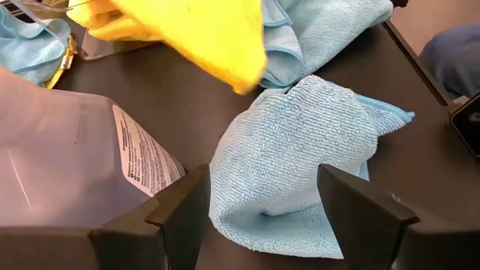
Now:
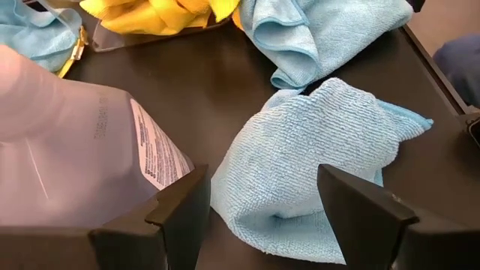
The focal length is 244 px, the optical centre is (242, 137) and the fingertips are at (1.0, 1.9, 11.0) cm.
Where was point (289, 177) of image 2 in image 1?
[270, 174]
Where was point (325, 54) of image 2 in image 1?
[309, 52]
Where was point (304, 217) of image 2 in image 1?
[292, 214]
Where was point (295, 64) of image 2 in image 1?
[280, 63]
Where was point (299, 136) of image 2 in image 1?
[278, 133]
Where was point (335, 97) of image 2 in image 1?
[312, 93]
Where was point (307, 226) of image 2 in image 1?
[295, 223]
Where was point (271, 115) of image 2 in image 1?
[252, 114]
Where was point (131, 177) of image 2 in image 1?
[113, 181]
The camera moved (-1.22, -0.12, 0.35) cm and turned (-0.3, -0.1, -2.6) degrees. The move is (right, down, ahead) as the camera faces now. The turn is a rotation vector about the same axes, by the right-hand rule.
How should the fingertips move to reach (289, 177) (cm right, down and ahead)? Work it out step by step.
In image 1: (270, 174)
Lens distortion: small
Corrected for the turn = (270, 174) rotated by (0.3, 0.1, 2.6) degrees = (269, 174)
Shift in x = 269 - 289 = -20 px
Pixels from centre = 269 - 242 = 27 px
Depth = (focal length * move right - pixels from centre * move ahead) / shift = (244 * (-1.22) - 27 * 0.35) / (-20) = (-297.68 - 9.45) / (-20) = -307.13 / (-20) = 15.4 cm
Right of the camera = (x - centre x) * depth / focal length = (289 - 242) * 15.4 / 244 = 3.0 cm
Down from the camera = (y - centre y) * depth / focal length = (177 - 137) * 15.4 / 244 = 2.5 cm
Offset = (right, down, depth) - fingertips = (3.0, 2.5, 15.4) - (1.0, 1.9, 11.0) = (2.0, 0.6, 4.4) cm
Between the fingers? no
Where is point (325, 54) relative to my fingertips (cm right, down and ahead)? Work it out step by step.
In image 1: (309, 52)
Lens distortion: small
Corrected for the turn = (309, 52) rotated by (0.3, 0.1, 2.6) degrees = (313, 54)
Shift in x = 313 - 325 = -12 px
Pixels from centre = 313 - 242 = 71 px
Depth = (focal length * move right - pixels from centre * move ahead) / shift = (244 * (-1.22) - 71 * 0.35) / (-12) = (-297.68 - 24.85) / (-12) = -322.53 / (-12) = 26.9 cm
Right of the camera: about 9.3 cm
Down from the camera: about -9.3 cm
Offset = (right, down, depth) - fingertips = (9.3, -9.3, 26.9) - (1.0, 1.9, 11.0) = (8.3, -11.2, 15.9) cm
Between the fingers? no
